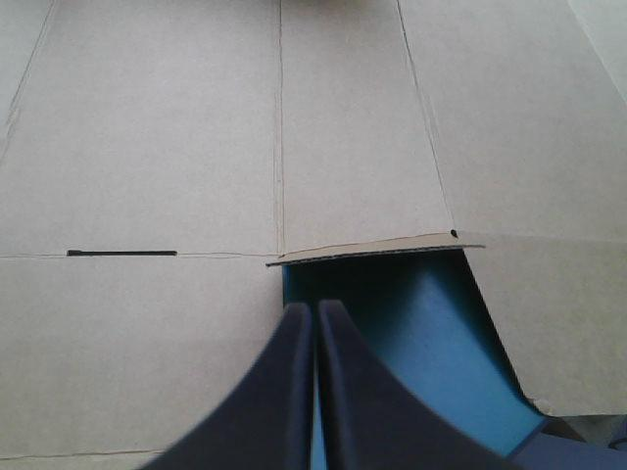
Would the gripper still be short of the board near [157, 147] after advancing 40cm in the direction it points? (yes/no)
No
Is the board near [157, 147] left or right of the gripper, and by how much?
10cm left
